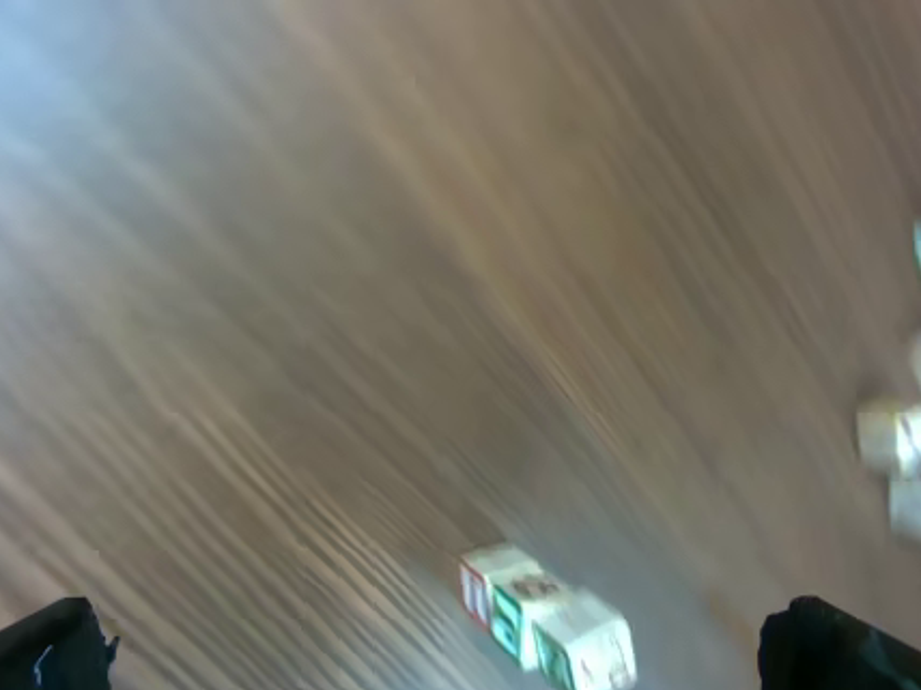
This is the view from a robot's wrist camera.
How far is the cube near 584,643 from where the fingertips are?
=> 0.205 meters
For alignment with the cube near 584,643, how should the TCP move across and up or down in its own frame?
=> right: 0.057 meters and down: 0.143 meters
